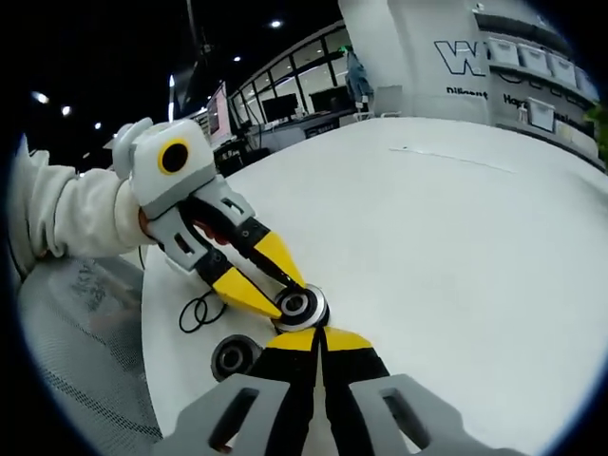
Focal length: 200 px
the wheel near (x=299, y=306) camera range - 0.133 m.
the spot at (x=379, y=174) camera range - 0.313 m.
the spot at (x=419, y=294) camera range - 0.129 m.
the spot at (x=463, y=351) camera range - 0.082 m.
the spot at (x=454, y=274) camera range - 0.130 m.
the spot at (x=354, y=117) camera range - 2.104 m.
